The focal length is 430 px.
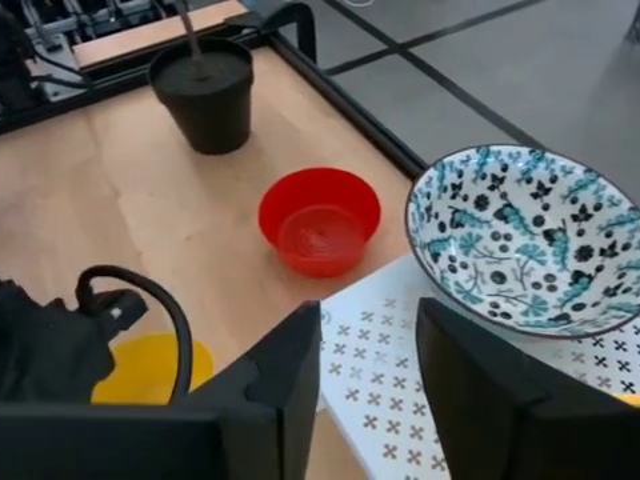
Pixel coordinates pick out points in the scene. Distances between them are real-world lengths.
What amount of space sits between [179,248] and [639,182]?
1.77 metres

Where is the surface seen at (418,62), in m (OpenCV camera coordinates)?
(0.493, -0.894, 2.160)

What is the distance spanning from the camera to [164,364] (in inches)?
14.27

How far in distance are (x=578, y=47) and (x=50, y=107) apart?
2456 mm

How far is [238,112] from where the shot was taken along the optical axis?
1.640 ft

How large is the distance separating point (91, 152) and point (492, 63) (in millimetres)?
2094

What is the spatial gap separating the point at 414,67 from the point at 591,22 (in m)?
1.08

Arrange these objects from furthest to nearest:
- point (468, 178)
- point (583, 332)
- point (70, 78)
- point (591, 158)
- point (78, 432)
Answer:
point (591, 158) → point (70, 78) → point (468, 178) → point (583, 332) → point (78, 432)

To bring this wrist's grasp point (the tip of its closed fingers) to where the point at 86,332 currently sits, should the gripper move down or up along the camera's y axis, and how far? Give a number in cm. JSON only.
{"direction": "down", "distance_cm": 3.1}

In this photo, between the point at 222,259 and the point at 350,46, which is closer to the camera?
the point at 222,259

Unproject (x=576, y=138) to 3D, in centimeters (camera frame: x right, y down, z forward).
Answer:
(105.9, -42.1, 176.1)

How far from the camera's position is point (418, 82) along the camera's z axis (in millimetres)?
2054

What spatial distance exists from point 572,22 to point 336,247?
2.63m

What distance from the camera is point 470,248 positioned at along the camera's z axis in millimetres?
255

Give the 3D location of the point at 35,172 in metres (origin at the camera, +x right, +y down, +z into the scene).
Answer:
(-0.356, -0.084, 0.539)

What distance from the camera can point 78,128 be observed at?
23.32 inches

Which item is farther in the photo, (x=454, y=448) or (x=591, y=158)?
(x=591, y=158)

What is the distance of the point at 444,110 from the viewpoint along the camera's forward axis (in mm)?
1914

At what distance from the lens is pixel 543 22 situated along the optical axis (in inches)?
92.56

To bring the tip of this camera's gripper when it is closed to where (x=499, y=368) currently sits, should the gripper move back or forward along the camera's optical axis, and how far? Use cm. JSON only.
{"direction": "back", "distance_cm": 4.1}

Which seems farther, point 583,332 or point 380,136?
point 380,136

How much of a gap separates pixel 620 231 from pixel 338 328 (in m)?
0.15

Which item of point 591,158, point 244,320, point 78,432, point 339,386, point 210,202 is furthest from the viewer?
point 591,158

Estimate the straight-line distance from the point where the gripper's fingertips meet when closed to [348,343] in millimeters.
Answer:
131

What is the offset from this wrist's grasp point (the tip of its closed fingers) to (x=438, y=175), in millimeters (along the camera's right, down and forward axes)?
(54, -55, 129)

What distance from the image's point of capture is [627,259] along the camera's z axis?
208mm

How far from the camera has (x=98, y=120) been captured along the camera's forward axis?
0.60 m
